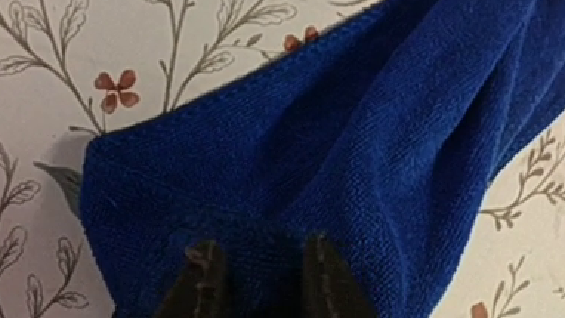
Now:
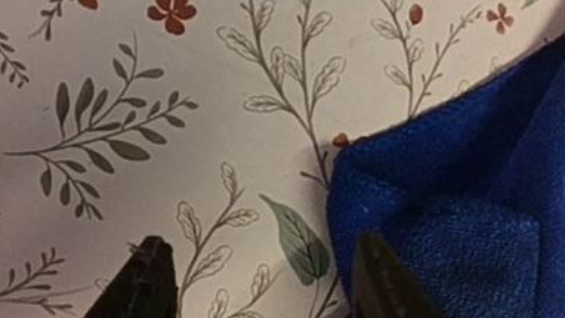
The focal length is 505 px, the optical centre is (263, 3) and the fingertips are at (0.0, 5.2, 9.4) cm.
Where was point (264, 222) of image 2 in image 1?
[47, 191]
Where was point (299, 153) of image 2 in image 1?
[62, 107]
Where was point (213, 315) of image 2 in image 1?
[33, 306]
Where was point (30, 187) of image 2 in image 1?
out of view
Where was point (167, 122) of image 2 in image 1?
out of view
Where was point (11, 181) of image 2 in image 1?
out of view
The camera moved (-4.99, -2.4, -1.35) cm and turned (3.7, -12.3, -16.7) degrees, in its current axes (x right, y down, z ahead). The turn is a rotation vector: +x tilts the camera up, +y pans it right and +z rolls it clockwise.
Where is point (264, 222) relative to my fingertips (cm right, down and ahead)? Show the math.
Same point in image 1: (47, 191)
Lens distortion: too large to triangulate
Estimated depth: about 15.6 cm
Right of the camera: about 0.0 cm
Down from the camera: about 7.2 cm
From the fingertips = (right, down, depth) - fingertips = (0.0, 7.2, 15.6) - (0.0, 5.2, 9.4) = (0.0, 2.0, 6.2) cm
Would the fingertips close on that exact spot? no
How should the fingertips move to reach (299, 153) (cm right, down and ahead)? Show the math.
Same point in image 1: (62, 107)
Lens distortion: too large to triangulate
Estimated depth: about 16.5 cm
Right of the camera: about 1.2 cm
Down from the camera: about 5.1 cm
From the fingertips = (right, down, depth) - fingertips = (1.2, 5.1, 16.5) - (0.0, 5.2, 9.4) = (1.2, -0.1, 7.1) cm
Would the fingertips close on that exact spot? no
